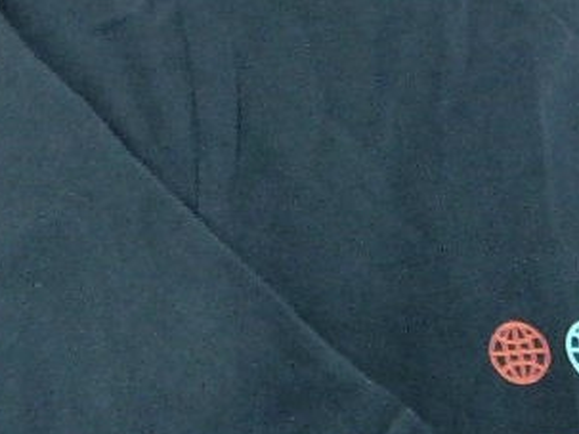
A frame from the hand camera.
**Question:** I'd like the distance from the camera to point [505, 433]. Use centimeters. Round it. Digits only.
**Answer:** 24

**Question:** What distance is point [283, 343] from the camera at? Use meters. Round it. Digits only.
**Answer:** 0.22

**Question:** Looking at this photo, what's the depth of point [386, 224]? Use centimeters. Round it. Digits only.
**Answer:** 25

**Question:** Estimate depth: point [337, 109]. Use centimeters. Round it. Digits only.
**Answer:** 26

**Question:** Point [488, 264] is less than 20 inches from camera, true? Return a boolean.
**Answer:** True

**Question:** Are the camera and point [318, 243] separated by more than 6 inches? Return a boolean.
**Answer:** True

